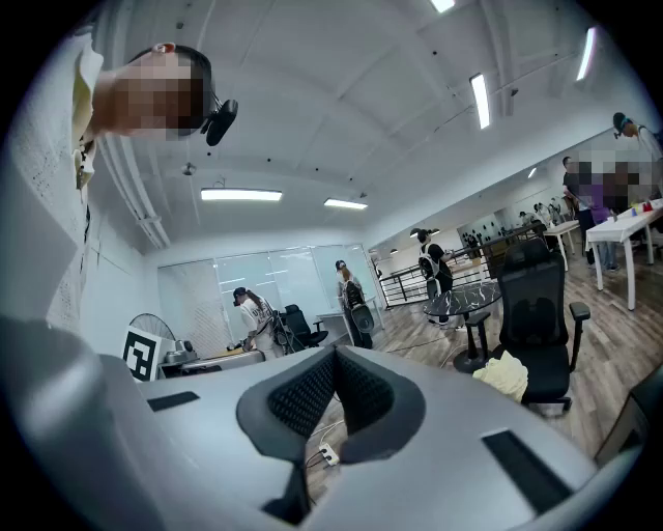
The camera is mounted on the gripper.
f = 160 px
In this image, the depth of the spot at (317, 314) is roughly 368 centimeters.
The depth of the spot at (295, 150) is 279 centimeters.
Seen from the camera, the spot at (327, 215) lies at a depth of 511 centimeters.
Of the spot at (218, 276) and the spot at (338, 329), nearest the camera position is the spot at (218, 276).
The actual distance between the spot at (295, 150) and the spot at (218, 276) is close to 322 centimeters.
From the lens, the spot at (225, 222) is about 346 centimeters away.
The camera sees the spot at (369, 339) at a depth of 274 centimeters.
